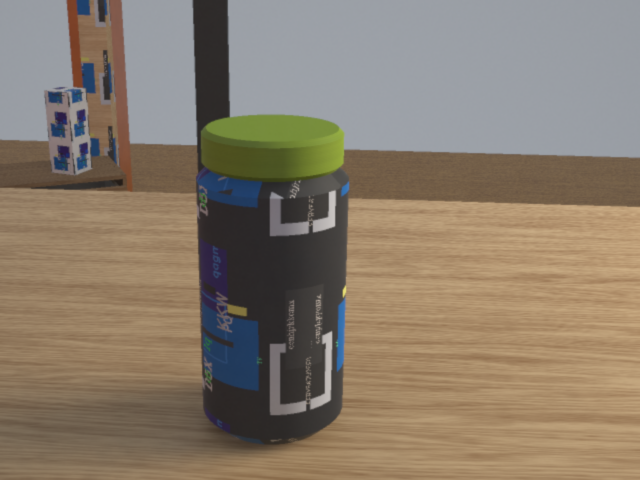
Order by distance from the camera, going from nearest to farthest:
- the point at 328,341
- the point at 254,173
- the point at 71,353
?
the point at 254,173
the point at 328,341
the point at 71,353

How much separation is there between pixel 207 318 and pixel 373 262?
22.7 centimetres

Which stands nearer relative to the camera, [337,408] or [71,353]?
[337,408]

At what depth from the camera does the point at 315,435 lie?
0.353 m

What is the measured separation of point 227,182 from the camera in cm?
31.2

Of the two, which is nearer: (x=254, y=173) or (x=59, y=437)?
(x=254, y=173)

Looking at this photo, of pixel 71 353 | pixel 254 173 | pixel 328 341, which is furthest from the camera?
pixel 71 353

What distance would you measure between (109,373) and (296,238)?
14.2 centimetres

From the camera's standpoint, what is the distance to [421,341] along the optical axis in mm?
439

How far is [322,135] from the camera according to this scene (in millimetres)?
314

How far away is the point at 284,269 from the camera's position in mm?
315

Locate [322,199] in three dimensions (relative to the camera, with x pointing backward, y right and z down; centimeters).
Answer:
(-31.3, 0.1, -1.5)

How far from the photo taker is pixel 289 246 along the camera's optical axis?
0.312 metres

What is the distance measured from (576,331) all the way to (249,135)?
0.234 m

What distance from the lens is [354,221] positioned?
0.629 meters

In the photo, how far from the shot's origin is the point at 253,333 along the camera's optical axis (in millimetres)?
324

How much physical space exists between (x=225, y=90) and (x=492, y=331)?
236.3 centimetres

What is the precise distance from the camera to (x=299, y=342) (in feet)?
1.072

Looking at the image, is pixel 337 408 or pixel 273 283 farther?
pixel 337 408

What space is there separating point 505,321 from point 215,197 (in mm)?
216

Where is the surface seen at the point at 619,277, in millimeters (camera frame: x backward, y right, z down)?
(-531, 188, 24)

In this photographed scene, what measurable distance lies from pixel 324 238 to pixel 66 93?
1.707 metres

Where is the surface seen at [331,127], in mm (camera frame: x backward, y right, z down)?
(-328, 4, -44)
